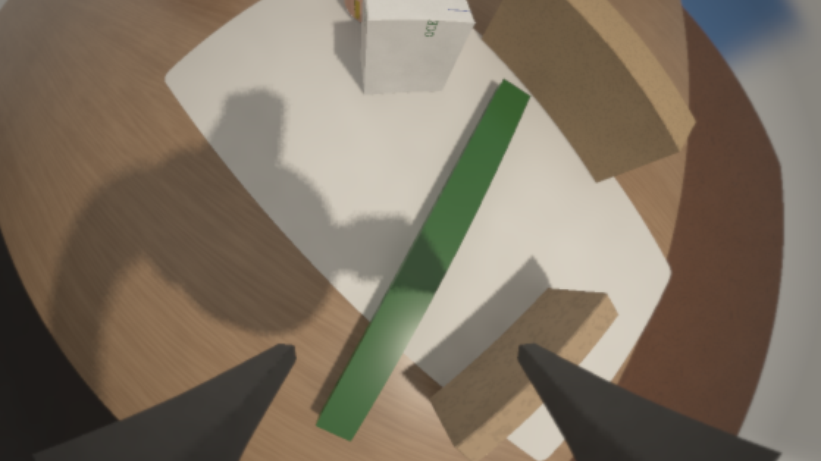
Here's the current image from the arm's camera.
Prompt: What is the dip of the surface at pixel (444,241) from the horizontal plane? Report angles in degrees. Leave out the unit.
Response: 0

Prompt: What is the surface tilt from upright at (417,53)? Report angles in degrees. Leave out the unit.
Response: 0

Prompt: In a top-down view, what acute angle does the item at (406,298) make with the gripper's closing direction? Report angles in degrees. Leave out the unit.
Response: 61

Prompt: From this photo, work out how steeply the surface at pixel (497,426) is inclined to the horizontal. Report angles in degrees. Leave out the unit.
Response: 1

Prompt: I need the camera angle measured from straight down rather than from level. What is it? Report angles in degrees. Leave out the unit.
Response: 11

